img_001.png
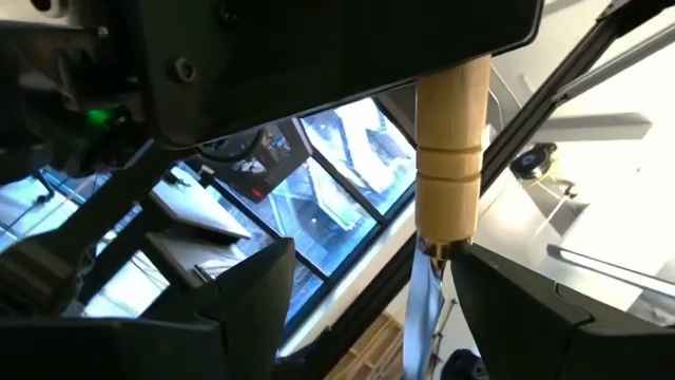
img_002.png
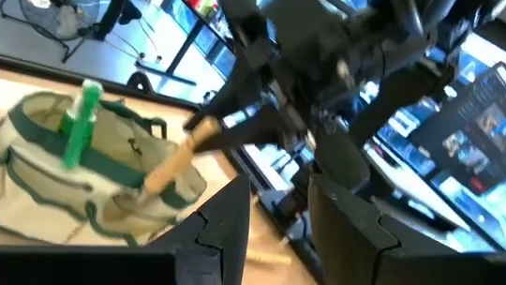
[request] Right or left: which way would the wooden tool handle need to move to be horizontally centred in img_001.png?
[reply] Left
